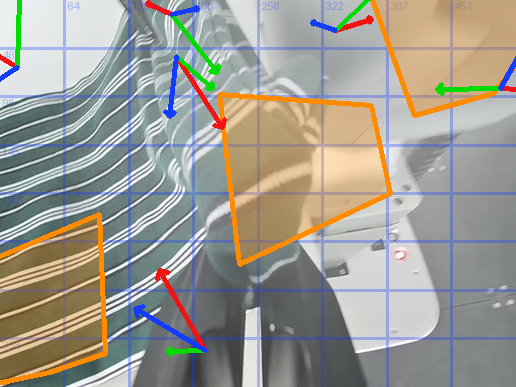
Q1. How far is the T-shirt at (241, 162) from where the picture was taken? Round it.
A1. approx. 6cm

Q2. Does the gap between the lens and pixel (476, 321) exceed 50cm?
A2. yes

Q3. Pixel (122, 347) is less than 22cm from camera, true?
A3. yes

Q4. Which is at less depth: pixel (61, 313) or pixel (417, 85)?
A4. pixel (417, 85)

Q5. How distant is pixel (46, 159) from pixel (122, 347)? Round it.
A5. approx. 17cm

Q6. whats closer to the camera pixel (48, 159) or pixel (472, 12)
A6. pixel (472, 12)

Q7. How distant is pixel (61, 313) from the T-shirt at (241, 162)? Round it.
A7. approx. 18cm

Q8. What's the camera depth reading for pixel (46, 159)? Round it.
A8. approx. 21cm

